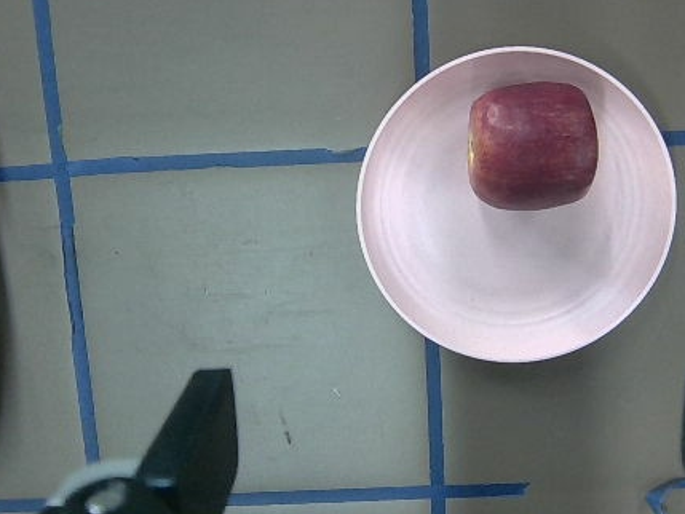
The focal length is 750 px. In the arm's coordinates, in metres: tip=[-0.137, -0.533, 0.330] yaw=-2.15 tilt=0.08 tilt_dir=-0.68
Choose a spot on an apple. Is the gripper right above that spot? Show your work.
Apple: at (532, 146)
Where the gripper would land: (430, 203)
Offset right in the image ~ 0.053 m
Offset up in the image ~ 0.039 m
Image right, in the arm's axes = (cos(yaw), sin(yaw)) = (cos(-2.15), sin(-2.15)) = (-0.547, -0.837)
Image up, in the arm's axes = (-sin(yaw), cos(yaw)) = (0.837, -0.547)
Move = offset right * image right + offset up * image up = 0.053 * (-0.547, -0.837) + 0.039 * (0.837, -0.547) = (0.004, -0.066) m
New position = tip + move = (-0.137, -0.533) + (0.004, -0.066) = (-0.133, -0.599) m
Distance to move = sqrt(0.004**2 + (-0.066)**2) = 0.066 m
Lined up (within 0.02 m)? 0.066 >= 0.02, so no
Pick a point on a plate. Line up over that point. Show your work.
Plate: at (519, 299)
Where the gripper would land: (430, 203)
Offset right in the image ~ 0.057 m
Offset up in the image ~ -0.064 m
Image right, in the arm's axes = (cos(yaw), sin(yaw)) = (cos(-2.15), sin(-2.15)) = (-0.547, -0.837)
Image up, in the arm's axes = (-sin(yaw), cos(yaw)) = (0.837, -0.547)
Move = offset right * image right + offset up * image up = 0.057 * (-0.547, -0.837) + (-0.064) * (0.837, -0.547) = (-0.085, -0.013) m
New position = tip + move = (-0.137, -0.533) + (-0.085, -0.013) = (-0.222, -0.546) m
Distance to move = sqrt((-0.085)**2 + (-0.013)**2) = 0.086 m
Lined up already (within 0.02 m)? 0.086 >= 0.02, so no
